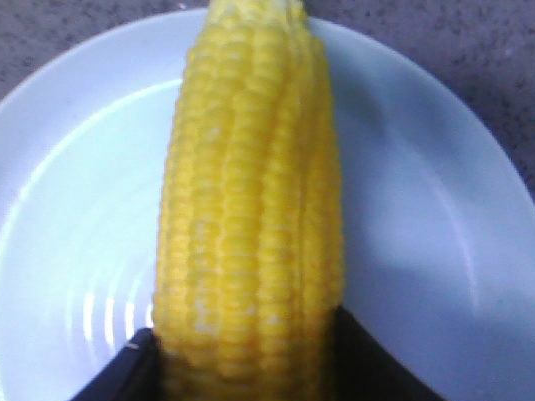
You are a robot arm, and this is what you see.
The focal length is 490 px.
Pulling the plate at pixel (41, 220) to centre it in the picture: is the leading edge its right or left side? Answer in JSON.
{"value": "right"}

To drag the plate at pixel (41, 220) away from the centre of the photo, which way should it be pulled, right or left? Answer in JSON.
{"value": "left"}

